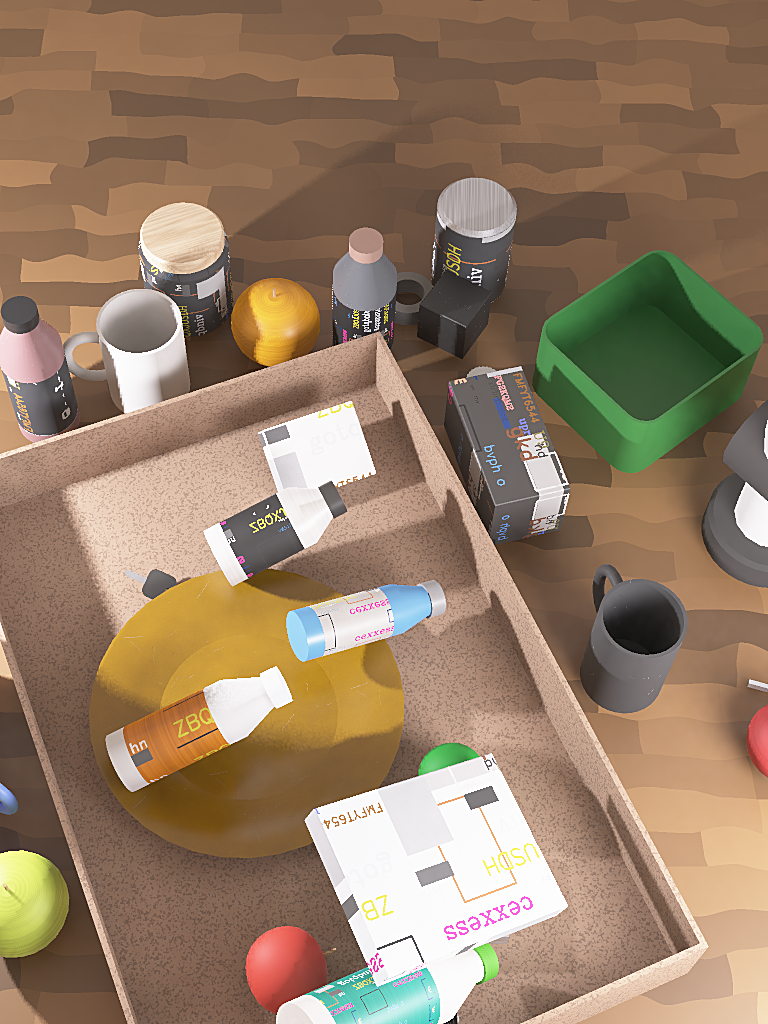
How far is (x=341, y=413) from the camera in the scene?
4.385ft

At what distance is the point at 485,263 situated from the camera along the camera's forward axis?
141.7 centimetres

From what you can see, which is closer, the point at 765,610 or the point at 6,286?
the point at 765,610

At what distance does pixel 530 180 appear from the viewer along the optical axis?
1.57 meters

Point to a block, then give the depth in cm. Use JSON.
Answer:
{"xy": [454, 314], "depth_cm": 140.8}

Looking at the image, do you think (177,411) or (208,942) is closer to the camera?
(208,942)

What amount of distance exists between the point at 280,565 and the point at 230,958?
0.34 meters

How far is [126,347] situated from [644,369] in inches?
19.30

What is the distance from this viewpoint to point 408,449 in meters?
1.39

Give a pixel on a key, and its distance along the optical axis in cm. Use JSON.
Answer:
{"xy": [153, 582], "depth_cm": 129.0}

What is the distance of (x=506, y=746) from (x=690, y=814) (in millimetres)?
157

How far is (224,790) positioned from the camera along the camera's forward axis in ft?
3.96

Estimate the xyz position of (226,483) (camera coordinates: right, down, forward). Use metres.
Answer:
(-0.142, -0.026, 1.360)

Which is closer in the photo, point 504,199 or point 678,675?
point 678,675

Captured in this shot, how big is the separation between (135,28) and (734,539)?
2.880 feet

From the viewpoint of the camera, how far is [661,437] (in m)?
1.35

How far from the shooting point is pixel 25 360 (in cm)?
127.7

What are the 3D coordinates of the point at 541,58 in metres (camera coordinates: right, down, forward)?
(0.173, -0.499, 1.660)

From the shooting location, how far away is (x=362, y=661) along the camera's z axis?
1.26 metres
